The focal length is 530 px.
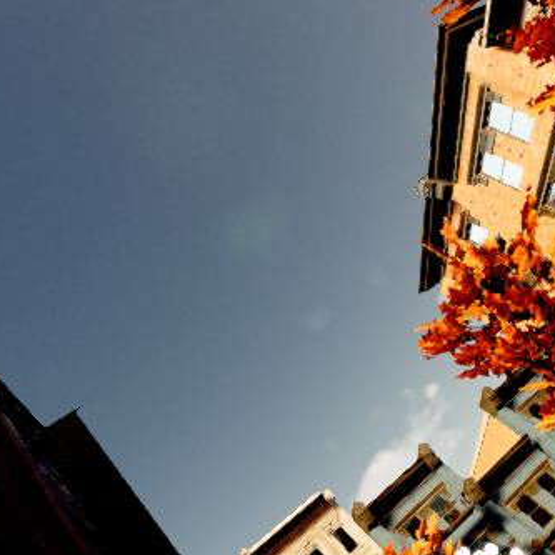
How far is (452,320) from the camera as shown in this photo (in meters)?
16.4

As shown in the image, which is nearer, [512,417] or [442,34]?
[442,34]

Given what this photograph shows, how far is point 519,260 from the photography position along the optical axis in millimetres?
15353

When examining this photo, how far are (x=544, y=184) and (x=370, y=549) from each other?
1831 centimetres

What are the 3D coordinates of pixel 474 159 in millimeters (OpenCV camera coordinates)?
(7517, -4357, 20382)

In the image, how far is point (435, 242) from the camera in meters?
24.1

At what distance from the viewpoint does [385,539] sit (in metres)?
24.0

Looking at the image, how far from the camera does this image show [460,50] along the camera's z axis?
19.1m

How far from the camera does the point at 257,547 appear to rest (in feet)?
81.3

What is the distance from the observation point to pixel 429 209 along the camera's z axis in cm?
2304

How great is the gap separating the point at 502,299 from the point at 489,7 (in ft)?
29.0

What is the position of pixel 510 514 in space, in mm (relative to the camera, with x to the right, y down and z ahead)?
(11758, 11860, 23972)

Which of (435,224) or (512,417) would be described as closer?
(435,224)

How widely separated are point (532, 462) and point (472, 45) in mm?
20156

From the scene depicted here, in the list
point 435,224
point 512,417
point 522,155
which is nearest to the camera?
point 522,155

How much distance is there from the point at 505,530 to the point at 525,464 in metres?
4.08

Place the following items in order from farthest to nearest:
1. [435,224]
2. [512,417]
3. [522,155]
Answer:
[512,417] → [435,224] → [522,155]

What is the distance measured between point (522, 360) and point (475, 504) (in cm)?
1443

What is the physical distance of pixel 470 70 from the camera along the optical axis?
1880 cm

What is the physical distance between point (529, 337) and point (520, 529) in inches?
573

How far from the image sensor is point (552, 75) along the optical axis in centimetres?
1637

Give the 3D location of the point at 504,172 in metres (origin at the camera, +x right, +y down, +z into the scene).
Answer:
(8.50, -3.82, 19.82)
